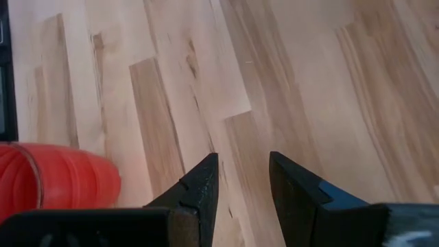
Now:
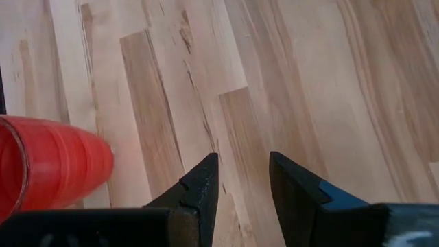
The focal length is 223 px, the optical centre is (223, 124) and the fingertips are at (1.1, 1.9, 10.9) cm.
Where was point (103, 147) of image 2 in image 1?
[111, 169]
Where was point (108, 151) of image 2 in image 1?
[115, 173]
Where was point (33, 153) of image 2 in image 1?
[46, 176]
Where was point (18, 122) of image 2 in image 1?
[33, 148]
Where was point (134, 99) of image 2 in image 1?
[142, 123]
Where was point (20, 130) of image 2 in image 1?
[35, 155]
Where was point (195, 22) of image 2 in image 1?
[201, 50]
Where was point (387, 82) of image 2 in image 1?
[387, 105]
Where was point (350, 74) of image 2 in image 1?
[350, 97]
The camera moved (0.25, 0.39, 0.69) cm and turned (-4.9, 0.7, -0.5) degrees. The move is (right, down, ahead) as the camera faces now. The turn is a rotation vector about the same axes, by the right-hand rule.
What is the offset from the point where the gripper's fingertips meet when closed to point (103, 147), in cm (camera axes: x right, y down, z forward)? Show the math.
Same point in image 1: (111, 169)
Lens distortion: small
Corrected for the turn = (111, 169) rotated by (4.9, -0.7, 0.5) degrees = (109, 149)
Parallax in x = 109 - 103 = 6 px, too small to triangulate
Estimated depth ~ 23.7 cm
Right of the camera ~ -12.9 cm
Down from the camera ~ 2.6 cm
Offset = (right, down, depth) - fingertips = (-12.9, 2.6, 23.7) - (1.1, 1.9, 10.9) = (-14.0, 0.7, 12.8) cm
Between the fingers? no
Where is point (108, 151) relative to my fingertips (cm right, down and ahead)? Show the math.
Same point in image 1: (115, 173)
Lens distortion: small
Corrected for the turn = (115, 173) rotated by (4.9, -0.7, 0.5) degrees = (113, 153)
Parallax in x = 113 - 108 = 5 px, too small to triangulate
Estimated depth ~ 24.2 cm
Right of the camera ~ -12.7 cm
Down from the camera ~ 3.1 cm
Offset = (right, down, depth) - fingertips = (-12.7, 3.1, 24.2) - (1.1, 1.9, 10.9) = (-13.8, 1.2, 13.3) cm
Between the fingers? no
